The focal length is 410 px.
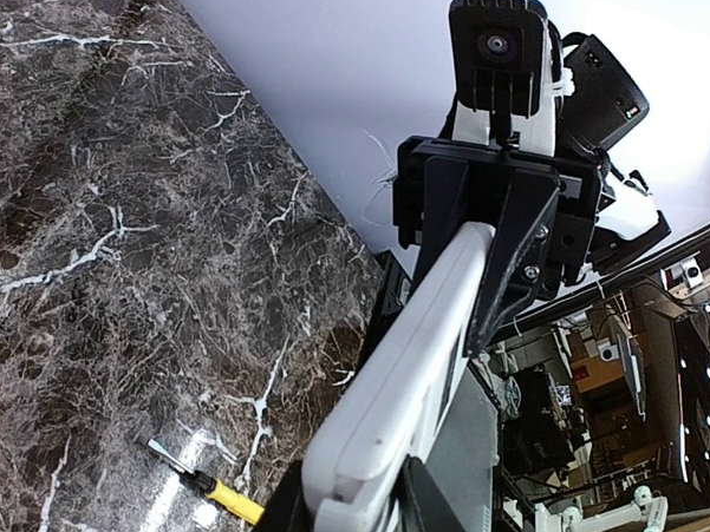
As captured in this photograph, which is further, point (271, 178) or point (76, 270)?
point (271, 178)

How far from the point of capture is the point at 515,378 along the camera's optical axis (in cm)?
360.2

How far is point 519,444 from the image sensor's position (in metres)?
3.16

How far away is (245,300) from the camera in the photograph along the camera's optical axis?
0.43 m

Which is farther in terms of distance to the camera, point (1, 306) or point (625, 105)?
point (1, 306)

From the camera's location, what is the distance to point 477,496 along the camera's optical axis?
693 mm

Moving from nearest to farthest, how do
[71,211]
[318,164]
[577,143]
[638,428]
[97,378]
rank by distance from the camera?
[577,143] → [97,378] → [71,211] → [318,164] → [638,428]

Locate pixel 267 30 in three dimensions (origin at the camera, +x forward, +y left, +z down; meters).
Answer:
(0.636, 0.156, -0.426)

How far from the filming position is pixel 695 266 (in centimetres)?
65.0

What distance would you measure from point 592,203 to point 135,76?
0.50 meters

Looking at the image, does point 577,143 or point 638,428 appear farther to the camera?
point 638,428

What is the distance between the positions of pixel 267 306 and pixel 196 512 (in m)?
0.24

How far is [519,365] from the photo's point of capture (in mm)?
3855

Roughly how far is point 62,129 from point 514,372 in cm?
404.3

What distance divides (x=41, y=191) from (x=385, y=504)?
35.1cm

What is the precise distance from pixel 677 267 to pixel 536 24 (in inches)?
33.12

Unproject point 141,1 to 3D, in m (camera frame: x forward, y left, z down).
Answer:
(0.467, 0.325, -0.403)

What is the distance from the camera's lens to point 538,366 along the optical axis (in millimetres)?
3775

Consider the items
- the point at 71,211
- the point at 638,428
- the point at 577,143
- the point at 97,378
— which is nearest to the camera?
the point at 577,143

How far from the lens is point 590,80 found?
0.615 ft

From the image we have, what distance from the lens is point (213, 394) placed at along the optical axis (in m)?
0.34

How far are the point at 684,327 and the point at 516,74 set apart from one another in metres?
5.42

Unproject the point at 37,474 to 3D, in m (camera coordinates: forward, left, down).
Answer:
(0.185, 0.209, 0.140)
